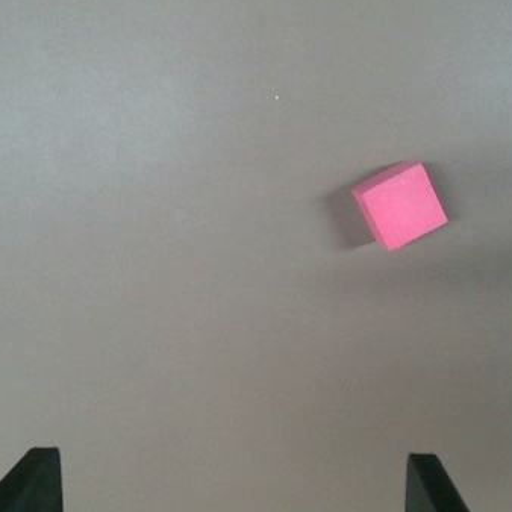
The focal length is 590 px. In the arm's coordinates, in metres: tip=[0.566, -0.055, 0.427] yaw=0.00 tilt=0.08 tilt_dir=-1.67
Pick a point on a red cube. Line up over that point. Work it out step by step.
Red cube: at (399, 208)
Where the gripper would land: (264, 255)
Offset right in the image ~ 0.122 m
Offset up in the image ~ 0.049 m
Image right, in the arm's axes = (cos(yaw), sin(yaw)) = (cos(0.00), sin(0.00)) = (1.000, 0.000)
Image up, in the arm's axes = (-sin(yaw), cos(yaw)) = (0.000, 1.000)
Move = offset right * image right + offset up * image up = 0.122 * (1.000, 0.000) + 0.049 * (0.000, 1.000) = (0.122, 0.049) m
New position = tip + move = (0.566, -0.055) + (0.122, 0.049) = (0.688, -0.006) m
Length of the move = sqrt(0.122**2 + 0.049**2) = 0.131 m
Lined up before the move (within 0.02 m)? 0.131 >= 0.02, so no
